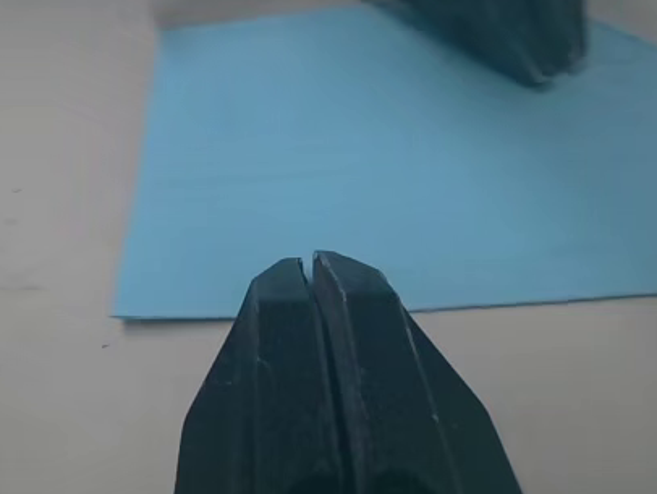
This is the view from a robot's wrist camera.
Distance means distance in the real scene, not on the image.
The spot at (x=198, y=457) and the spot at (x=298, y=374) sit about 0.5 in from each other.
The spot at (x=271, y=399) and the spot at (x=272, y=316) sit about 0.5 in from each other.
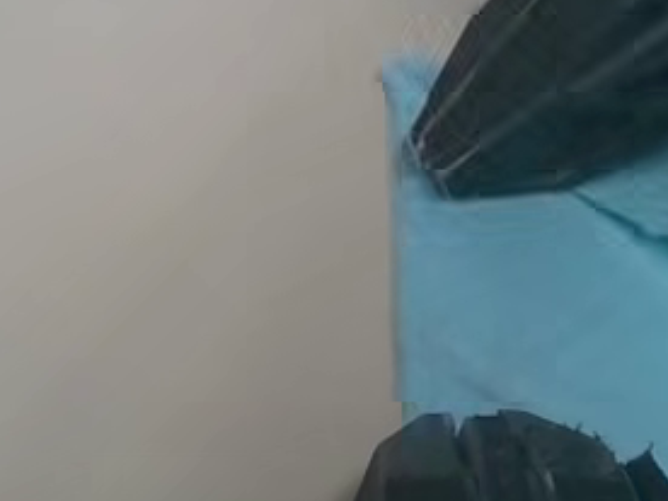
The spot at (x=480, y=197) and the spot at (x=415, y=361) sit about 0.9 in from each other.
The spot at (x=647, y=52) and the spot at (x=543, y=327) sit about 1.3 in from each other.
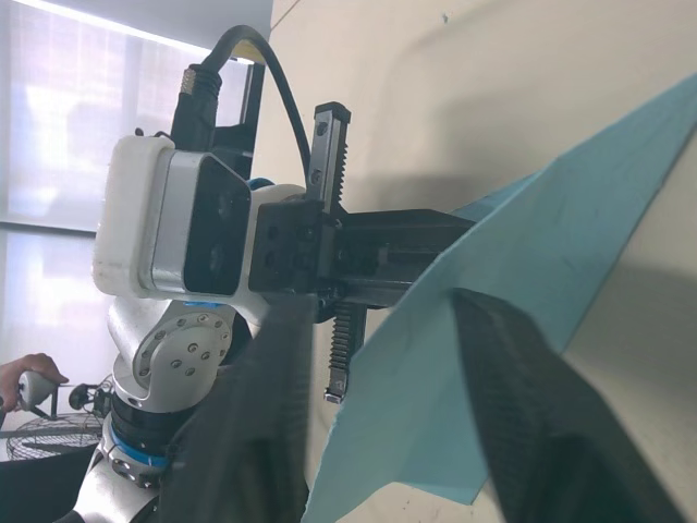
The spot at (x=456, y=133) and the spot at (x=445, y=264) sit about 6.4 in from each other.
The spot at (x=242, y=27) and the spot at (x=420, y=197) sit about 5.4 in from each other.
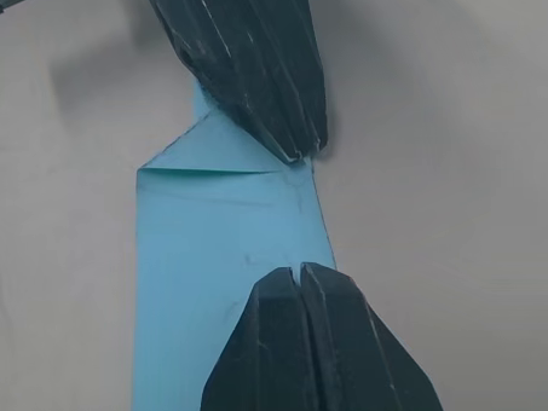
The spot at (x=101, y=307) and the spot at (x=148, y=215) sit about 0.9 in from each other.
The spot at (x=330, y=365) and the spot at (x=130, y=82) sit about 4.3 in from each other.
